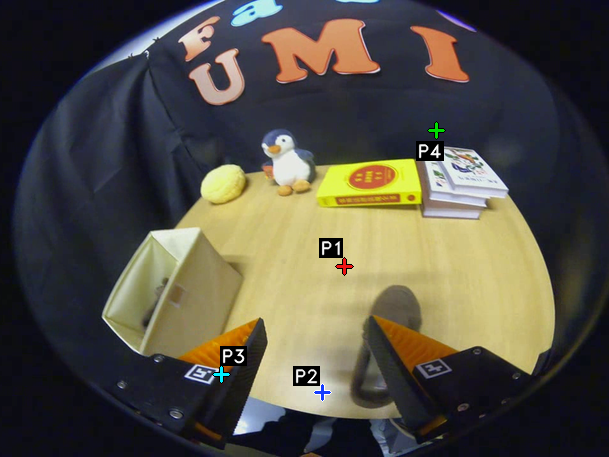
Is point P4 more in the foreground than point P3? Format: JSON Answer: {"estimate": false}
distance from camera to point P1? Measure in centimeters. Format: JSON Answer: {"estimate_cm": 39.1}
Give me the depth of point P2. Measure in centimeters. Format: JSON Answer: {"estimate_cm": 21.8}
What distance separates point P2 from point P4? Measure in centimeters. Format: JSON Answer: {"estimate_cm": 82.1}
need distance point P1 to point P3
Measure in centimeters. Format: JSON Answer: {"estimate_cm": 34.7}
